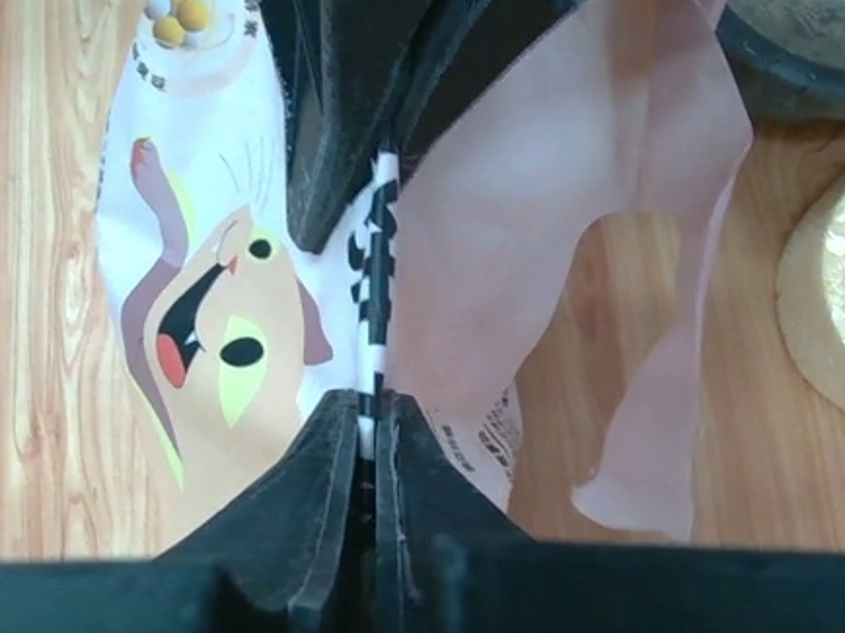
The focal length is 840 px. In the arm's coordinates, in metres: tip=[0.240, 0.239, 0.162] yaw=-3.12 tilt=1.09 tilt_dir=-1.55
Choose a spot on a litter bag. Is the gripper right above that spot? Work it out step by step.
Litter bag: at (604, 133)
Going straight down, the gripper lands at: (357, 457)
Gap right in the image ≈ 0.057 m
Gap up in the image ≈ 0.063 m
Image right, in the arm's axes = (cos(yaw), sin(yaw)) = (cos(-3.12), sin(-3.12)) = (-1.000, -0.022)
Image up, in the arm's axes = (-sin(yaw), cos(yaw)) = (0.022, -1.000)
Move = gap right × image right + gap up × image up = 0.057 × (-1.000, -0.022) + 0.063 × (0.022, -1.000) = (-0.056, -0.064) m
Goal = tip + move = (0.240, 0.239) + (-0.056, -0.064) = (0.184, 0.175) m
Distance to move = √((-0.056)² + (-0.064)²) = 0.085 m
Lined up (within 0.02 m)? 0.085 ≥ 0.02, so no
